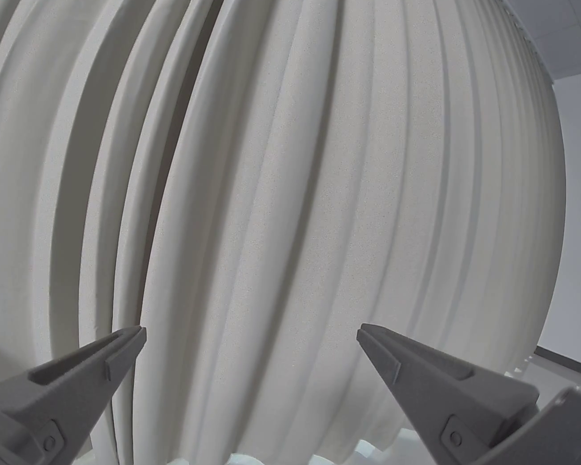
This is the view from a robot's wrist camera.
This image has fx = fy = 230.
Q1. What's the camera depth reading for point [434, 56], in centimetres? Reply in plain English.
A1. The estimated depth of point [434, 56] from the camera is 54.4 centimeters.

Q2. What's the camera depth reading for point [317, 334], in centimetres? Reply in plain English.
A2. The estimated depth of point [317, 334] from the camera is 52.1 centimeters.

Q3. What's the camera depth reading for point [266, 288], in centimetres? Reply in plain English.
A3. The estimated depth of point [266, 288] from the camera is 45.8 centimeters.

